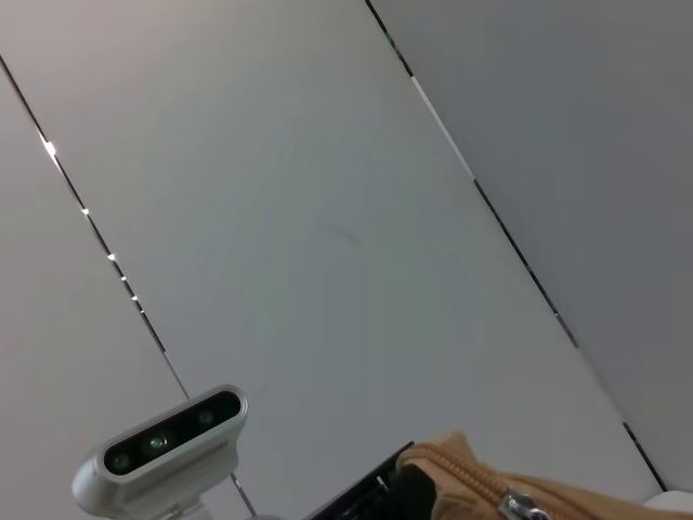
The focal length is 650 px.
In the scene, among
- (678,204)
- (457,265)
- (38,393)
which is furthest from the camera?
(457,265)

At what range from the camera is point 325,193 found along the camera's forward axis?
791 millimetres

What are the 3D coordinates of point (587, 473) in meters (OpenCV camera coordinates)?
(0.268, 0.244, 0.761)

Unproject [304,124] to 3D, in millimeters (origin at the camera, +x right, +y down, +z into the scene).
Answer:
(-61, -168, 805)

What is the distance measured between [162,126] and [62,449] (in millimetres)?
375

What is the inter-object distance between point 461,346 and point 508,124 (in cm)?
26.1

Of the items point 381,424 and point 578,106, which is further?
point 381,424

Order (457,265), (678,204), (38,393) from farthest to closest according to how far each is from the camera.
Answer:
(457,265), (38,393), (678,204)

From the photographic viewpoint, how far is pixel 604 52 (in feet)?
1.978

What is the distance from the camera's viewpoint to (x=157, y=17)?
2.642 feet

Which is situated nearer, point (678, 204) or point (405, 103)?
point (678, 204)

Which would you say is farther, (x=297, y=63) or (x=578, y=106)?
(x=297, y=63)

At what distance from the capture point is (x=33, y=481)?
685 mm

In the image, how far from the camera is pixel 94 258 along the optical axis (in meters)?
0.738

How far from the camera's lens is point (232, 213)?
770 mm

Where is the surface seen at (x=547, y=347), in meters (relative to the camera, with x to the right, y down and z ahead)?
(0.231, 0.103, 0.788)

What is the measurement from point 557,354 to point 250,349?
36.2 centimetres

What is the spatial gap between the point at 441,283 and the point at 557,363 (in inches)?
6.56

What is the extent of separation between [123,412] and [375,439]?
0.903ft

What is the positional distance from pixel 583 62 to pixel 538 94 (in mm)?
67

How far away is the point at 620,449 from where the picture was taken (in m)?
0.771

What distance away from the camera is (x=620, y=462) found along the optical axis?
76.8cm

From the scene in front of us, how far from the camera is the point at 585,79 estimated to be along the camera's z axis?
0.632 m
